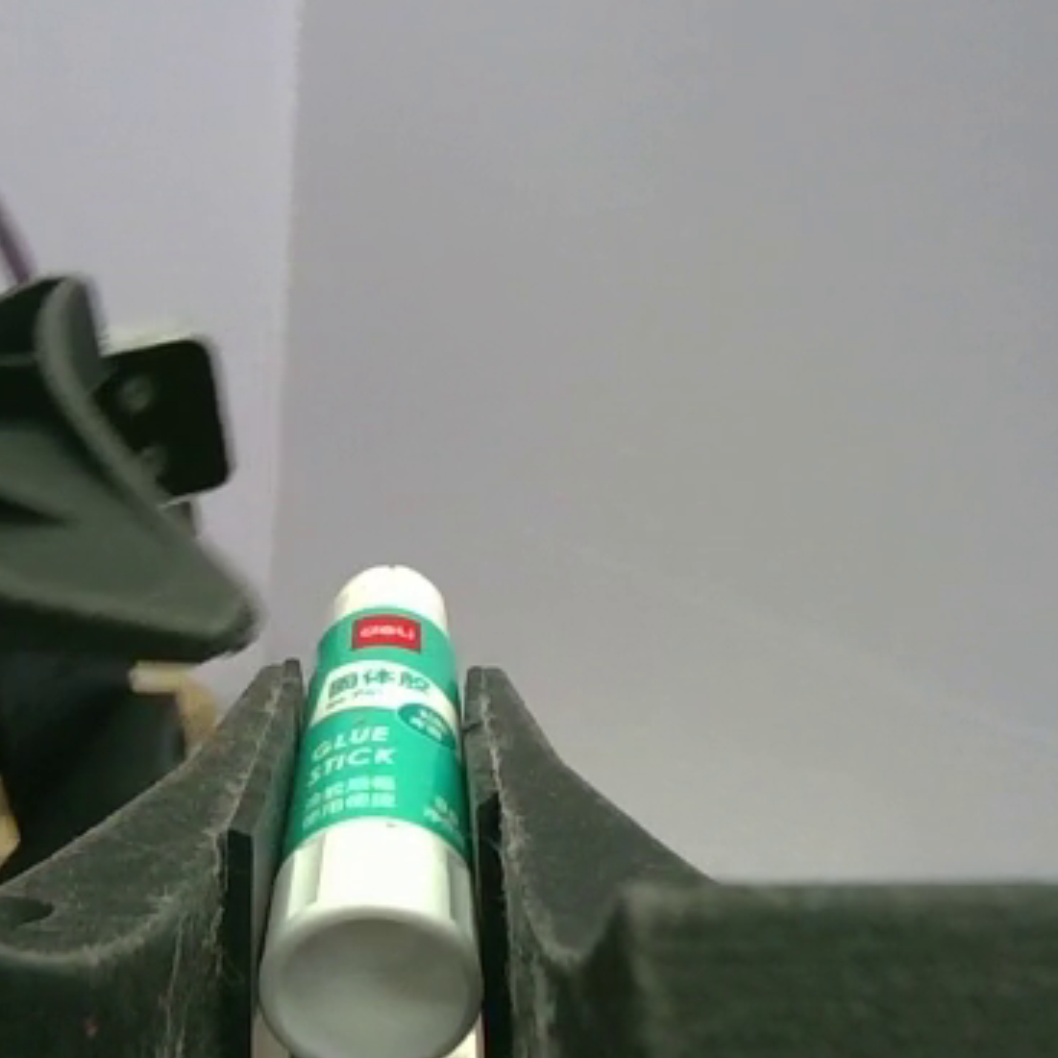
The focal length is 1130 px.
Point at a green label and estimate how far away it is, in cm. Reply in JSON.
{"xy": [379, 756], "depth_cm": 11.3}
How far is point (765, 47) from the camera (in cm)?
61.2
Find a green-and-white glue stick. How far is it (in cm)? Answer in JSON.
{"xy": [370, 984], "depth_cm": 9.6}
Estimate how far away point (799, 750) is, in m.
0.675
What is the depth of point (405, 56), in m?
0.786
